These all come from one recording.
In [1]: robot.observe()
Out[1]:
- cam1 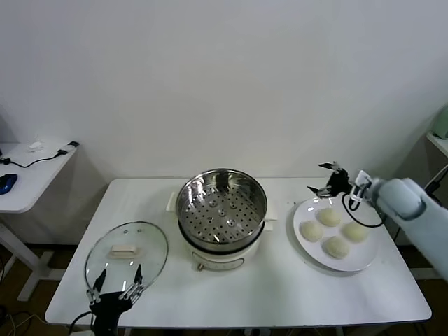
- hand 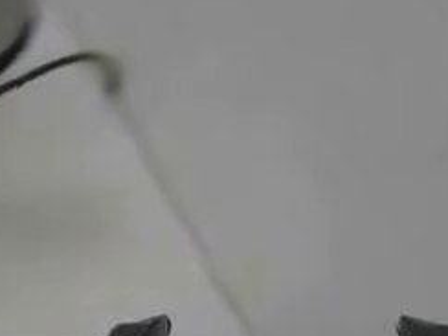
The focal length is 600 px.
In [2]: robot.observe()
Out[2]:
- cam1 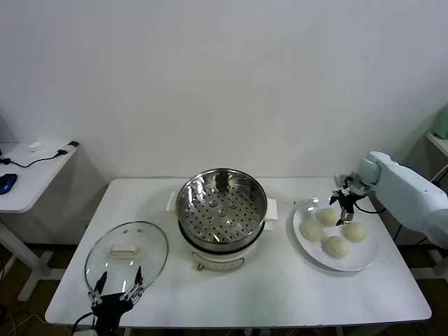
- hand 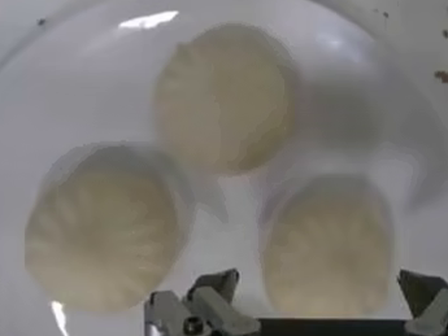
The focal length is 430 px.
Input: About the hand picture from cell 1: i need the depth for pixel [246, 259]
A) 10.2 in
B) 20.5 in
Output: B)
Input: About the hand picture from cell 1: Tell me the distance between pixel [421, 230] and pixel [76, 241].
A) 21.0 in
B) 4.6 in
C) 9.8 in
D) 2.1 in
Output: C)
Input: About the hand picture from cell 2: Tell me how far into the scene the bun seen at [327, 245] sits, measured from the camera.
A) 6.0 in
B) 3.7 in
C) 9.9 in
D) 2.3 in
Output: C)
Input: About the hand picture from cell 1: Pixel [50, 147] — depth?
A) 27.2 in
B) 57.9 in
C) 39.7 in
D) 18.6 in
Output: D)
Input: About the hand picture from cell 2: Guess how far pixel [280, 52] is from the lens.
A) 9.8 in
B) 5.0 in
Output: A)
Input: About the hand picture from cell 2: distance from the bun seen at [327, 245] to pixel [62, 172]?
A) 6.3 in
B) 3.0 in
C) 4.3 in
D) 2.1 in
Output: A)
